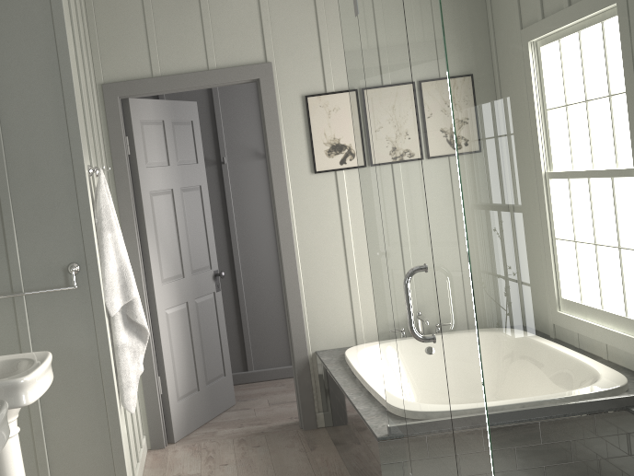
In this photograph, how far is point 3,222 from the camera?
11.9 ft

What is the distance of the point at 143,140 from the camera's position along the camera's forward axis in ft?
15.8

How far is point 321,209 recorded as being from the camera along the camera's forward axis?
4.88m

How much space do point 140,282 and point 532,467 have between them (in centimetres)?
309

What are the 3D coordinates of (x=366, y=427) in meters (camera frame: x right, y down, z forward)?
(0.20, 0.79, 3.48)

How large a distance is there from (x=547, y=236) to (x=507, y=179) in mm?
166

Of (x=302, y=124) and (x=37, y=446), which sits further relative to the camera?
(x=302, y=124)

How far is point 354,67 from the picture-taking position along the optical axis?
3008mm

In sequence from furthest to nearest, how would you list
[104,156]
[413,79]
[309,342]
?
[309,342], [104,156], [413,79]

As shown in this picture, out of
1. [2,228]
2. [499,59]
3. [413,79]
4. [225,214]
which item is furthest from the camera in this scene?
[225,214]

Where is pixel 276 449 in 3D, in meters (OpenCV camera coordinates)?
(-0.23, 1.19, 4.62)

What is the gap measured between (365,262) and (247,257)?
146 cm

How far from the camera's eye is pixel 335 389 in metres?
4.28

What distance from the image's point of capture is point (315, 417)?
16.2 feet

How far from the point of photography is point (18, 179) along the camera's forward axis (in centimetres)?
363

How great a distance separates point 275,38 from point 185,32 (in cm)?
53

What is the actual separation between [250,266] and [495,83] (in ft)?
14.1

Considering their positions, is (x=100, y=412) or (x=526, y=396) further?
(x=100, y=412)

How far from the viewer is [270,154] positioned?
4791 mm

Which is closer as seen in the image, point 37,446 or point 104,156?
point 37,446

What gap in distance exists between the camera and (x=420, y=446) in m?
2.80

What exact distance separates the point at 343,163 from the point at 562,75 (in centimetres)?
287

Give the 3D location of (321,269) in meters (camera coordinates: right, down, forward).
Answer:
(0.02, 0.19, 4.90)
